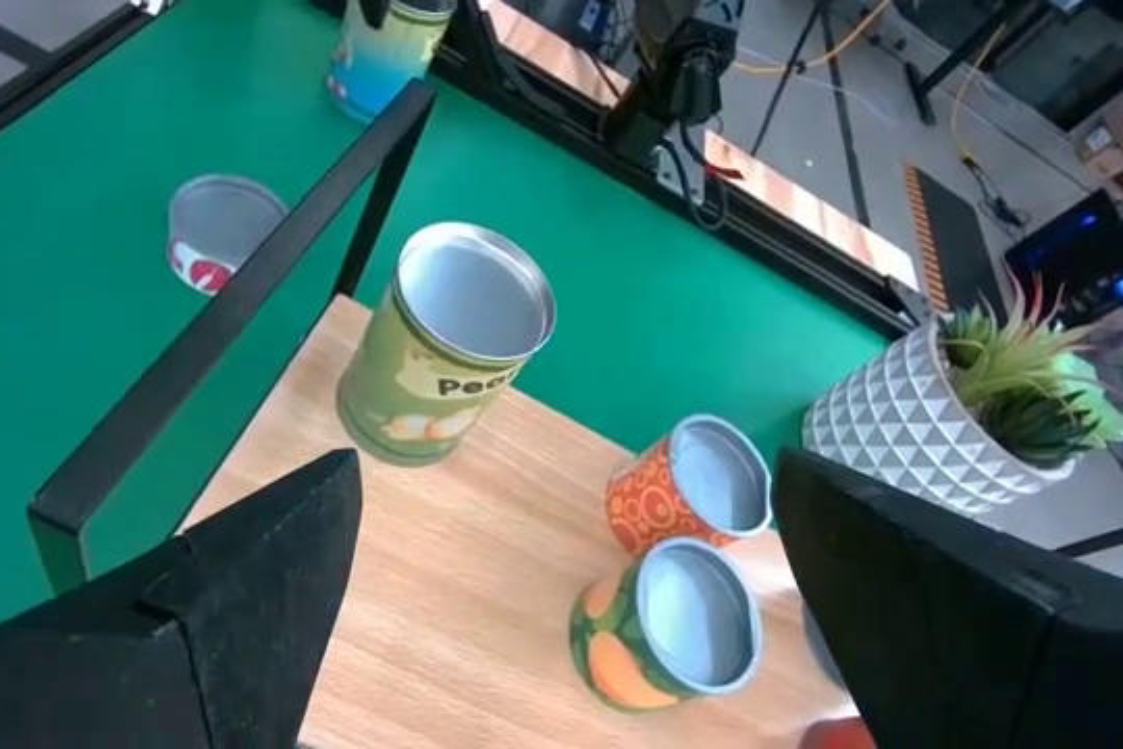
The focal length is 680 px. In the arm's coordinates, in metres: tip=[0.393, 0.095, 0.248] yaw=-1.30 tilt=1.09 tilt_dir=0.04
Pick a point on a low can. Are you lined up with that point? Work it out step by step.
Low can: at (693, 489)
Where the gripper would land if lowered straight down: (333, 725)
Gap right in the image ≈ 0.146 m
Gap up in the image ≈ 0.107 m
Image right, in the arm's axes = (cos(yaw), sin(yaw)) = (cos(-1.30), sin(-1.30)) = (0.267, -0.964)
Image up, in the arm's axes = (-sin(yaw), cos(yaw)) = (0.964, 0.267)
Move = gap right × image right + gap up × image up = 0.146 × (0.267, -0.964) + 0.107 × (0.964, 0.267) = (0.142, -0.112) m
Goal = tip + move = (0.393, 0.095) + (0.142, -0.112) = (0.535, -0.017) m
Length of the move = √(0.142² + (-0.112)²) = 0.181 m
Lined up (within 0.02 m)? 0.181 ≥ 0.02, so no
